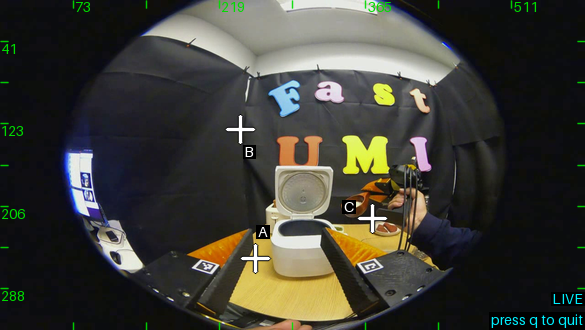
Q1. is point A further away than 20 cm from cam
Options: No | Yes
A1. Yes

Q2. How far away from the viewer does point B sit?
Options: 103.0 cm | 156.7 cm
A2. 103.0 cm

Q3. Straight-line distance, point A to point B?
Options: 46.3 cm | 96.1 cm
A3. 96.1 cm

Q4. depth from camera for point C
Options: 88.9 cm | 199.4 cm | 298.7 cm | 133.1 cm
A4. 88.9 cm

